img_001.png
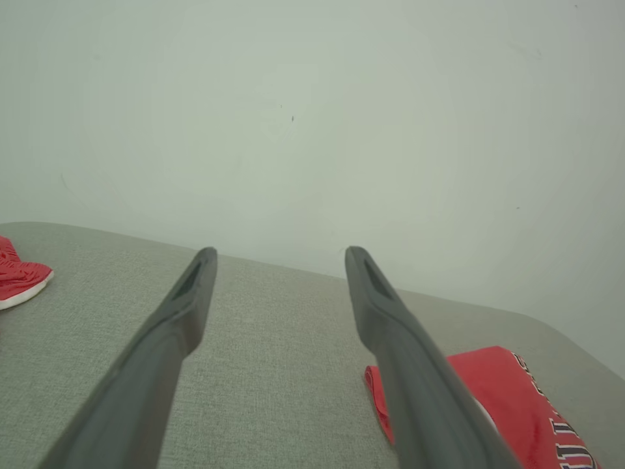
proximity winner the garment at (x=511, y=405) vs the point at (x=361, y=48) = garment at (x=511, y=405)
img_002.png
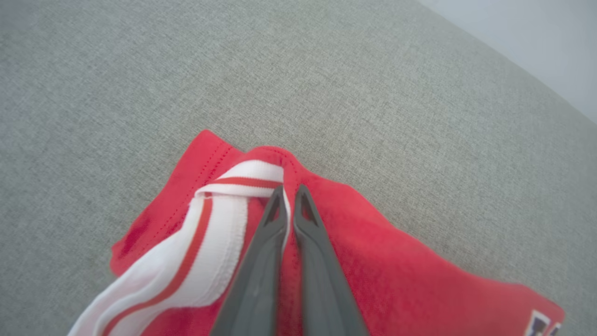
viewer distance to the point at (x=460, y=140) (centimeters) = 17.1
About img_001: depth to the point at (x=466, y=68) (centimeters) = 66.2
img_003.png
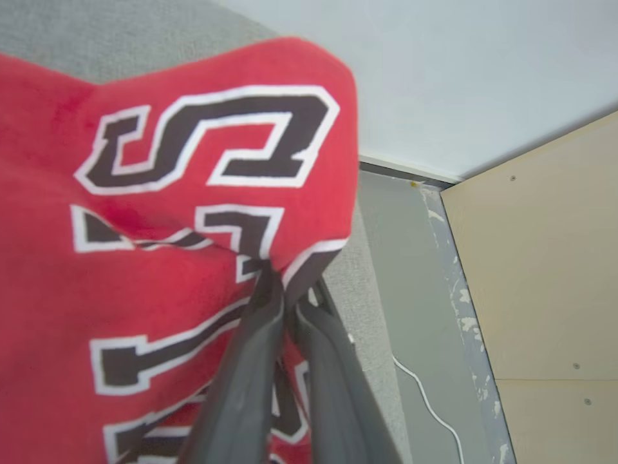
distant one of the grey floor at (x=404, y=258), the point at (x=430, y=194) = point at (x=430, y=194)
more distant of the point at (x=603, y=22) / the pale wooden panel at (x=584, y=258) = pale wooden panel at (x=584, y=258)
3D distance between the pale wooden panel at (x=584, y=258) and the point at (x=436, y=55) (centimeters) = 60.8
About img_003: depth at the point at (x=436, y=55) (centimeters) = 51.0
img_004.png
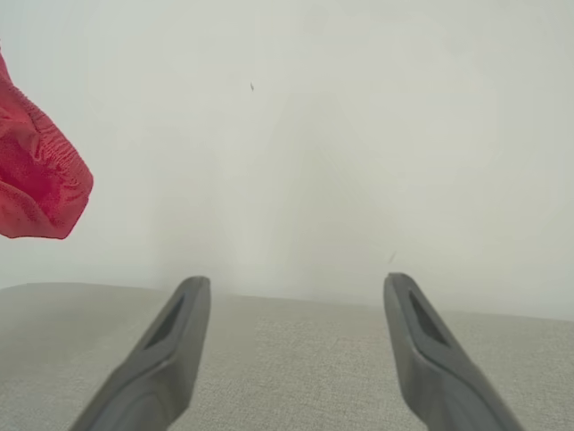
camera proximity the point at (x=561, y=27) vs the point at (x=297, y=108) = point at (x=561, y=27)
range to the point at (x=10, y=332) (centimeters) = 50.3
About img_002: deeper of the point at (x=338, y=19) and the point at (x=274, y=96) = point at (x=338, y=19)
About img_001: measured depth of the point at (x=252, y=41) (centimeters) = 57.0
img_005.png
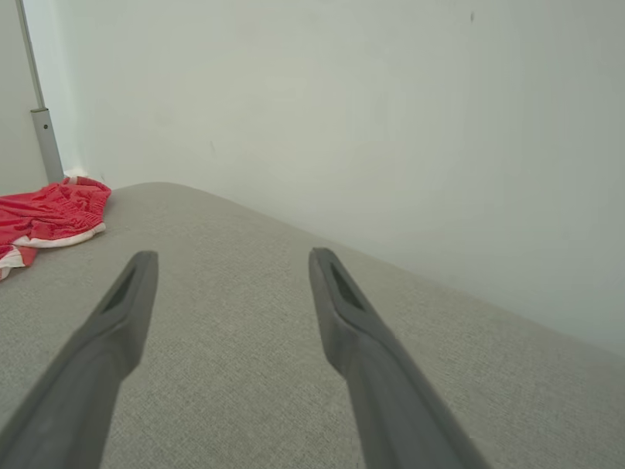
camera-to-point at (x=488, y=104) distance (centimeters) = 46.5
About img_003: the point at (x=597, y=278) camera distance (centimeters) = 71.4
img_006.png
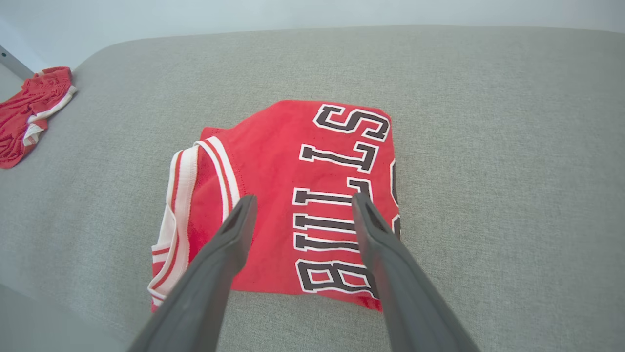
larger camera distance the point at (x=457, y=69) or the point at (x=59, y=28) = point at (x=59, y=28)
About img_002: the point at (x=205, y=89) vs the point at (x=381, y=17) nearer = point at (x=205, y=89)
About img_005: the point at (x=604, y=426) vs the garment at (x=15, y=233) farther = garment at (x=15, y=233)
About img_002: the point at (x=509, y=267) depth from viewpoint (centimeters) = 14.7
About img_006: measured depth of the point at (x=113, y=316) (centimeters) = 22.7
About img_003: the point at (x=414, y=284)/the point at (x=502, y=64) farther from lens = point at (x=414, y=284)
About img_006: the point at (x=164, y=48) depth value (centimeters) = 44.1
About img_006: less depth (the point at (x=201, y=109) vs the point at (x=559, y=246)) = point at (x=559, y=246)
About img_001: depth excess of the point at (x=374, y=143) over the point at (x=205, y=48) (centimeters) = 11.2
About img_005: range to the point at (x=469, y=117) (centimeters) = 47.9
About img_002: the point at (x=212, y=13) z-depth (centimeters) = 16.7
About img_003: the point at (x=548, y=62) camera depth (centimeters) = 57.6
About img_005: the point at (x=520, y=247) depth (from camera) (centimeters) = 49.5
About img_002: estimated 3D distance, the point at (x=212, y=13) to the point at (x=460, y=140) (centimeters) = 21.0
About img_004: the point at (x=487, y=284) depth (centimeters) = 57.4
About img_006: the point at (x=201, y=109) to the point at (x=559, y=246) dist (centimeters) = 40.2
